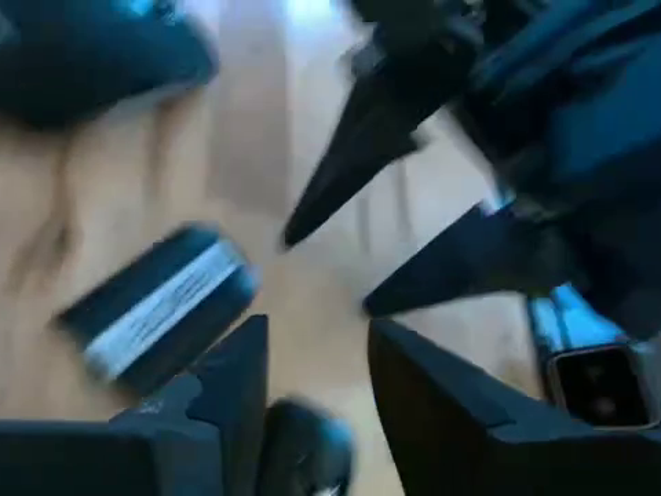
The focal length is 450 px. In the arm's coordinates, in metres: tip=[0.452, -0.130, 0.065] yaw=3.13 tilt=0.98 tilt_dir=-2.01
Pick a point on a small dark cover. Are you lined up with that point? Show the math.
Small dark cover: pixel (160, 310)
Where the gripper would land if lowered vertically: (198, 381)
Error right in the picture ≈ -0.021 m
Error up in the picture ≈ 0.018 m
Picture right, in the arm's axes = (cos(yaw), sin(yaw)) = (cos(3.13), sin(3.13)) = (-1.000, 0.012)
Picture up, in the arm's axes = (-sin(yaw), cos(yaw)) = (-0.012, -1.000)
Move = error right × picture right + error up × picture up = -0.021 × (-1.000, 0.012) + 0.018 × (-0.012, -1.000) = (0.021, -0.018) m
Goal = tip + move = (0.452, -0.130) + (0.021, -0.018) = (0.473, -0.148) m
Length of the move = √(0.021² + (-0.018)²) = 0.028 m
Lined up (within 0.02 m)? 0.028 ≥ 0.02, so no
